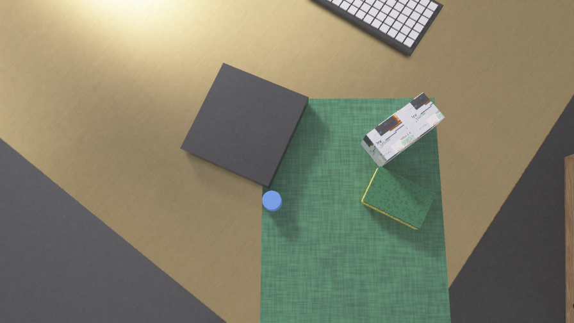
What's the distance from my viewpoint to the cylinder seen at <271, 200> in centimeters? About 75.7cm.
Which is farther away in this picture, the surface at <79, 14> or the sponge seen at <398, 198>? The surface at <79, 14>.
How far apart, point to point, are the cylinder seen at <271, 200> and the sponge seen at <398, 198> in centimeters? About 23.4cm.
I'd like the distance from the camera to the box seen at <245, 125>. [centimeters] About 78.5cm.
Can you estimate how far the surface at <95, 107> is from the box seen at <245, 125> in centimeters? About 32.3cm.
What depth does the camera see the surface at <377, 161> at in centimeters? About 77.7cm.
Need depth of the surface at <184, 207> from the camera. [centimeters] About 79.2cm.
